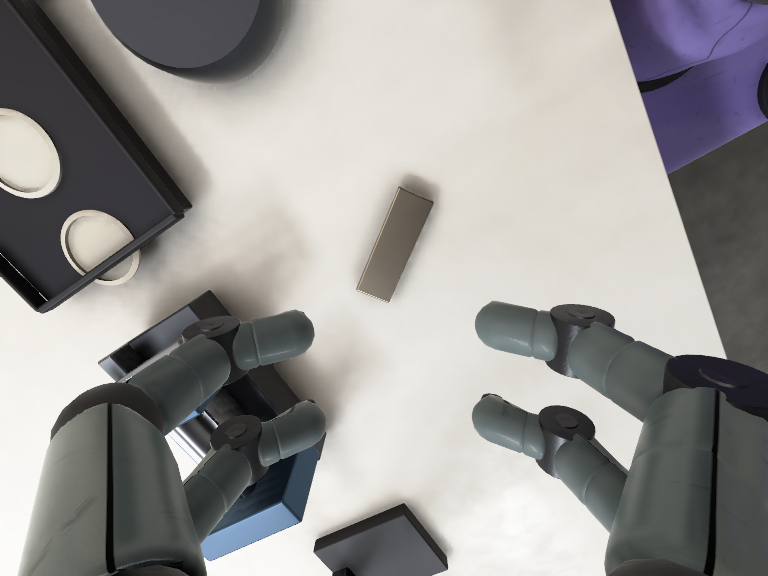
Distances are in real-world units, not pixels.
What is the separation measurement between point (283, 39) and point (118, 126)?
0.423 ft

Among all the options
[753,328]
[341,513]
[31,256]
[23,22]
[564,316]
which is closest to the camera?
[564,316]

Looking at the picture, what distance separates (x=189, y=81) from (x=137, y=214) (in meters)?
0.105

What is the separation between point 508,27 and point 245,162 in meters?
0.207

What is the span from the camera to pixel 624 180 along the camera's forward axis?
0.856ft

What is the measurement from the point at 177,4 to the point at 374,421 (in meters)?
0.347

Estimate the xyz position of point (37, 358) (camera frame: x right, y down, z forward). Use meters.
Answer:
(-0.329, 0.067, 0.327)

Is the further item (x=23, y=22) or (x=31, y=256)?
(x=31, y=256)

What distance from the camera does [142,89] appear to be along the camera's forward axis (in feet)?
0.815

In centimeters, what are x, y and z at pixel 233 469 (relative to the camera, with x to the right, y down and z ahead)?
(-4.5, 5.4, 10.2)

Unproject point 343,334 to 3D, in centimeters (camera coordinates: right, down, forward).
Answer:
(-3.6, 4.2, 31.0)

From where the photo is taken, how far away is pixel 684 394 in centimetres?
6.2

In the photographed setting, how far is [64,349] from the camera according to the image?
32.3 centimetres

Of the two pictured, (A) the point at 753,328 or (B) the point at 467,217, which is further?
(A) the point at 753,328

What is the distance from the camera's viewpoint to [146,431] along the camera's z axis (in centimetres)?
6.3

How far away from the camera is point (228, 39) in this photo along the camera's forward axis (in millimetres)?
204

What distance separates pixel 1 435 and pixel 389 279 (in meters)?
0.443

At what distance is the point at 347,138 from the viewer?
10.08 inches

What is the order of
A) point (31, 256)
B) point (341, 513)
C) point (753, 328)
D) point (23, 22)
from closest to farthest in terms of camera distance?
point (23, 22), point (31, 256), point (341, 513), point (753, 328)

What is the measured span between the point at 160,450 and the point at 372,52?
0.262 meters

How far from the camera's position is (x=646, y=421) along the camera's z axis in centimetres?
6.4

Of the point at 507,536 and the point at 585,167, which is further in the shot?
the point at 507,536

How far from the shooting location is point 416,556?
1.260 ft
